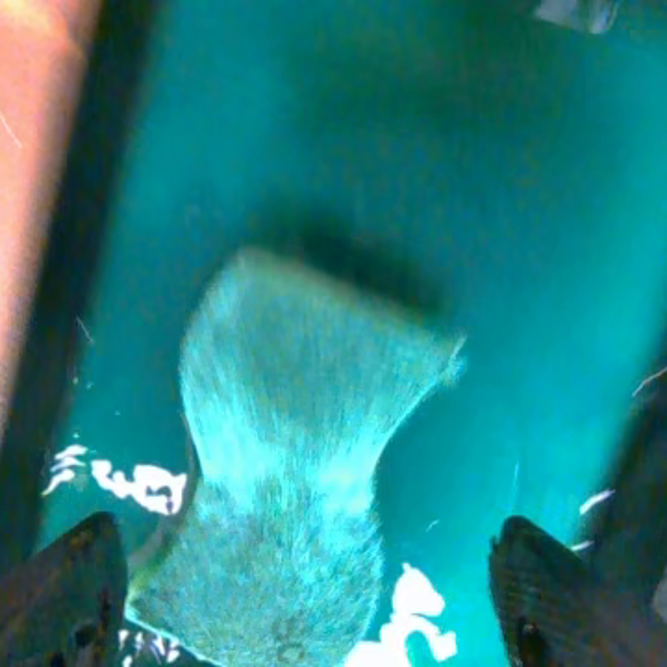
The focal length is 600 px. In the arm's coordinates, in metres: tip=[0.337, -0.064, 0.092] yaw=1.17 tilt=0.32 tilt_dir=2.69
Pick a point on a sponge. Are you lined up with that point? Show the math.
Sponge: pixel (295, 401)
Spot straight below the gripper: (300, 421)
Error right in the picture ≈ -0.001 m
Error up in the picture ≈ 0.006 m
Picture right, in the arm's axes = (cos(yaw), sin(yaw)) = (cos(1.17), sin(1.17)) = (0.390, 0.921)
Picture up, in the arm's axes = (-sin(yaw), cos(yaw)) = (-0.921, 0.390)
Move = error right × picture right + error up × picture up = -0.001 × (0.390, 0.921) + 0.006 × (-0.921, 0.390) = (-0.006, 0.001) m
New position = tip + move = (0.337, -0.064) + (-0.006, 0.001) = (0.331, -0.063) m
Length of the move = √((-0.006)² + 0.001²) = 0.006 m
Lined up (within 0.02 m)? 0.006 < 0.02, so yes
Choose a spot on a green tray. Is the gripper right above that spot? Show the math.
Green tray: pixel (547, 221)
Spot straight below the gripper: (300, 421)
Error right in the picture ≈ 0.075 m
Error up in the picture ≈ 0.057 m
Picture right, in the arm's axes = (cos(yaw), sin(yaw)) = (cos(1.17), sin(1.17)) = (0.390, 0.921)
Picture up, in the arm's axes = (-sin(yaw), cos(yaw)) = (-0.921, 0.390)
Move = error right × picture right + error up × picture up = 0.075 × (0.390, 0.921) + 0.057 × (-0.921, 0.390) = (-0.023, 0.091) m
New position = tip + move = (0.337, -0.064) + (-0.023, 0.091) = (0.314, 0.027) m
Length of the move = √((-0.023)² + 0.091²) = 0.094 m
Lined up (within 0.02 m)? 0.094 ≥ 0.02, so no
